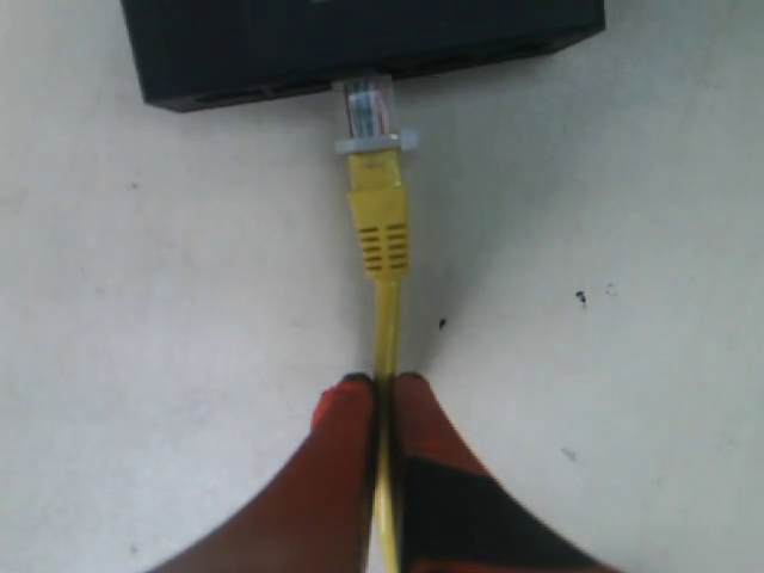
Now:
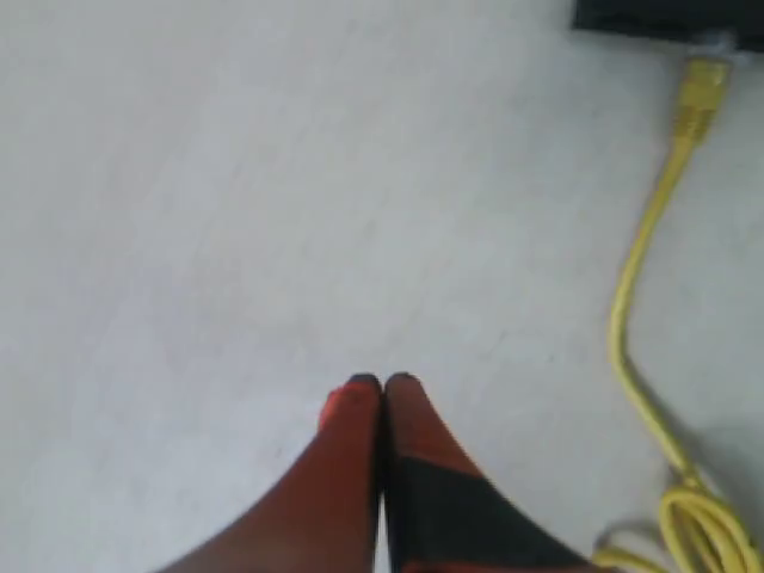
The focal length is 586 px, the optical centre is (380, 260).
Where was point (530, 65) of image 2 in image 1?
out of view
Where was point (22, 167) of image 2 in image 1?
out of view
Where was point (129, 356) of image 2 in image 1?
out of view
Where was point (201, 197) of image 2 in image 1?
out of view
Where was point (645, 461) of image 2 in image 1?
out of view
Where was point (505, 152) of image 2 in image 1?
[16, 283]
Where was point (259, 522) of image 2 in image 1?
on the gripper
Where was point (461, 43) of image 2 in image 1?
out of view
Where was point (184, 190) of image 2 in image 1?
out of view
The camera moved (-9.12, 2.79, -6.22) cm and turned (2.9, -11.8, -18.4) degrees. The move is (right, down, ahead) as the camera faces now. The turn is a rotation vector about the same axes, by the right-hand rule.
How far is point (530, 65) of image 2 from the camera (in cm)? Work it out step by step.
Match in image 1: out of view, so can't triangulate
Estimated depth ≈ 19.6 cm
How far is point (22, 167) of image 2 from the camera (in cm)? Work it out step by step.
Match in image 1: out of view, so can't triangulate
Estimated depth ≈ 23.3 cm
